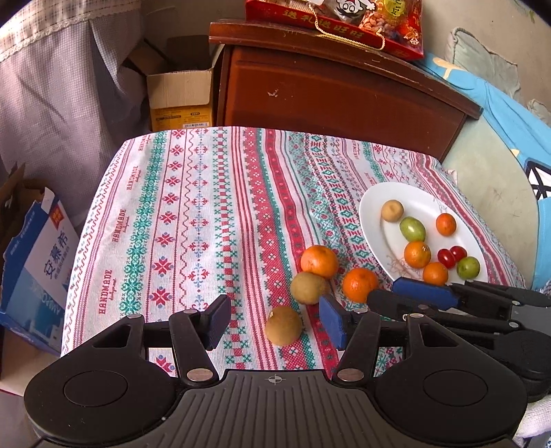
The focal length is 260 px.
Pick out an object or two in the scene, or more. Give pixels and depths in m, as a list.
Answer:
- cardboard box [179, 92]: 0.397 m
- striped cloth [193, 214]: 0.248 m

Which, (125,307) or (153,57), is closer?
(125,307)

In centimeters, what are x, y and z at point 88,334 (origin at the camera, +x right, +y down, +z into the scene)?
(-14.4, 7.3, 14.8)

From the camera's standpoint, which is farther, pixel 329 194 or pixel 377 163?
pixel 377 163

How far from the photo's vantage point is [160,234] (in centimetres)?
22.3

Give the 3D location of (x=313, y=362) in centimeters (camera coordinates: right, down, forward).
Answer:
(2.8, 9.4, 17.8)

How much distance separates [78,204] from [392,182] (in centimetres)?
57.2

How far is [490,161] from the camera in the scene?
0.338 m

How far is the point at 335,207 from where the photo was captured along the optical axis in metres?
0.288

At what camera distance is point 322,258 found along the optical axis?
213mm

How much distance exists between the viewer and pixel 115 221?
218 mm

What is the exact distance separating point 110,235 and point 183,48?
24.56 inches

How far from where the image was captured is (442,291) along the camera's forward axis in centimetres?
16.5

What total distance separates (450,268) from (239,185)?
0.273 meters

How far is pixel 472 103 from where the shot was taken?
0.322 metres

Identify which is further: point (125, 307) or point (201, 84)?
point (201, 84)

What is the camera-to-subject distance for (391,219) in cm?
27.9

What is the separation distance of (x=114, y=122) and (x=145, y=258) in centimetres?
33.9
